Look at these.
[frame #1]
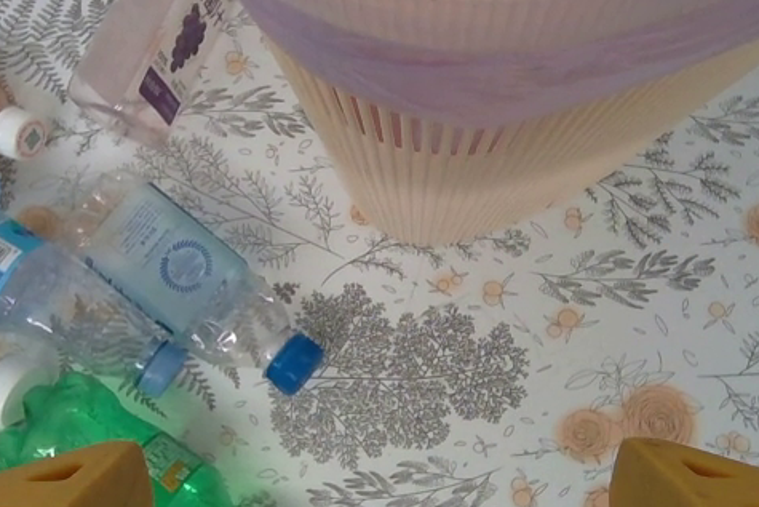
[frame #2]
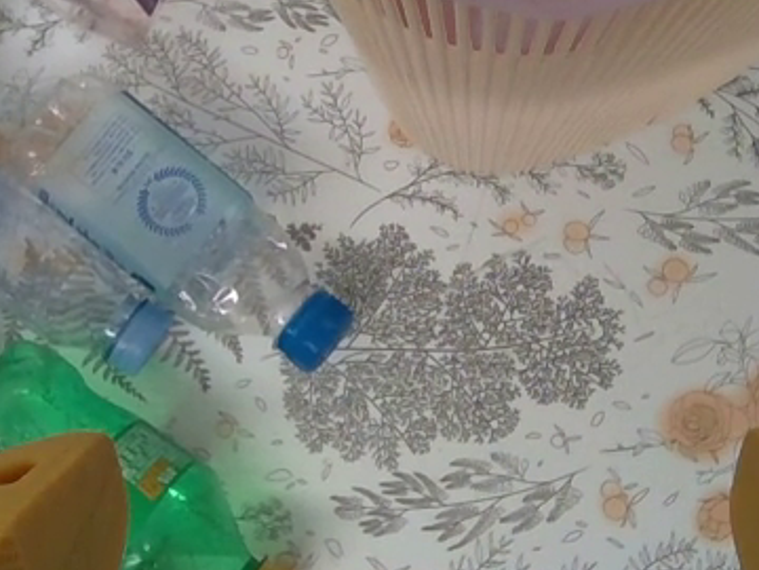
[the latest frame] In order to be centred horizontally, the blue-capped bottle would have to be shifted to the right.
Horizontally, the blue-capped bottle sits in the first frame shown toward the left.
